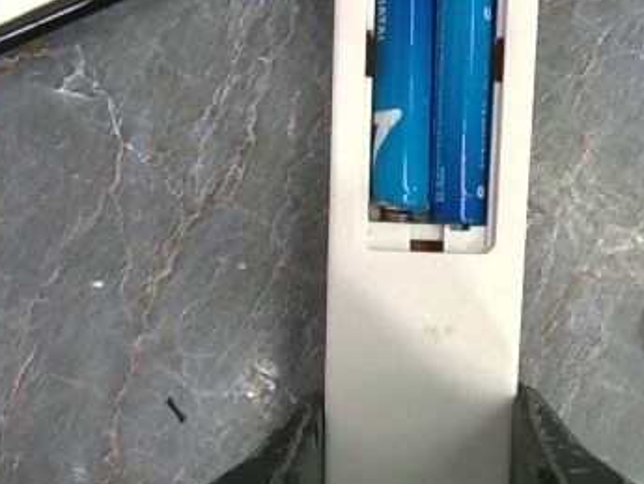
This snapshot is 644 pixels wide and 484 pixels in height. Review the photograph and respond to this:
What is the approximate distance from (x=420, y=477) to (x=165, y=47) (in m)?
0.096

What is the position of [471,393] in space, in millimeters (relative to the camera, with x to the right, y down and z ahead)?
(27, 27, 129)

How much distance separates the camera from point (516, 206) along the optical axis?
128mm

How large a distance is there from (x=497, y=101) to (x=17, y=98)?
9.3 cm

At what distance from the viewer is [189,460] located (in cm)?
15.4

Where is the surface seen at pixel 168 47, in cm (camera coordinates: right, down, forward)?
(-2.9, -3.7, 15.3)

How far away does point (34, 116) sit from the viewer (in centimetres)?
15.6

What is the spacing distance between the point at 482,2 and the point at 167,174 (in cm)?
6.9

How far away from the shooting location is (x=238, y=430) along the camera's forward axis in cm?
15.3

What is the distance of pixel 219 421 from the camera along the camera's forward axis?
154 mm

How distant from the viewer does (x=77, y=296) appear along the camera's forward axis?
156mm

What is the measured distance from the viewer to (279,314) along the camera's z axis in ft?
0.498

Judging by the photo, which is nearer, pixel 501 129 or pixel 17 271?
pixel 501 129

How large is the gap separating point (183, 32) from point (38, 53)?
0.028 metres

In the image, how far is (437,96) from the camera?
0.130 metres

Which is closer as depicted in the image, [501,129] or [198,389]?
[501,129]

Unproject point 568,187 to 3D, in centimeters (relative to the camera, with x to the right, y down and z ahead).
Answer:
(5.0, -1.1, 14.6)

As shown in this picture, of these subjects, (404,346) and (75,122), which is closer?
(404,346)

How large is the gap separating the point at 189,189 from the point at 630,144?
90 mm

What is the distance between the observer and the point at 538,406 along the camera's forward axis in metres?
0.128

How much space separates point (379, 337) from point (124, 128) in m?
0.067
